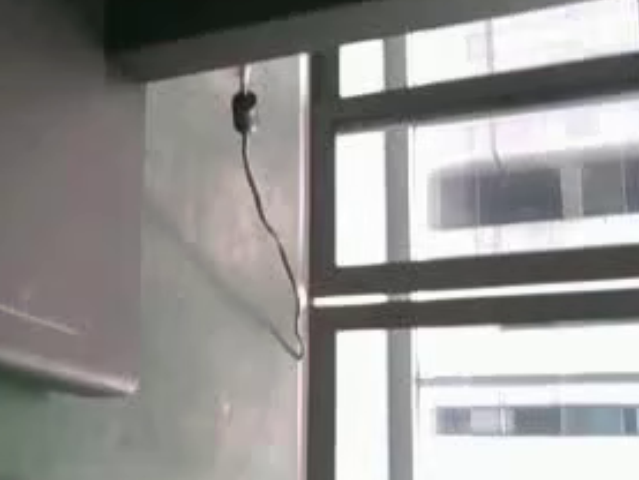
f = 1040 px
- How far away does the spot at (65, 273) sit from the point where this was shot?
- Approximately 0.417 meters.
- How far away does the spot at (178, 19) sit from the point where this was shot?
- Approximately 0.460 meters.
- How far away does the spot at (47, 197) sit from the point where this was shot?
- Approximately 0.407 meters.
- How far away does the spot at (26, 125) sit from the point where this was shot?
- Approximately 0.395 meters.
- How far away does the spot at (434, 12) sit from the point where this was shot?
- Approximately 0.442 meters.
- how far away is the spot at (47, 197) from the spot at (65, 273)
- Approximately 0.033 meters.
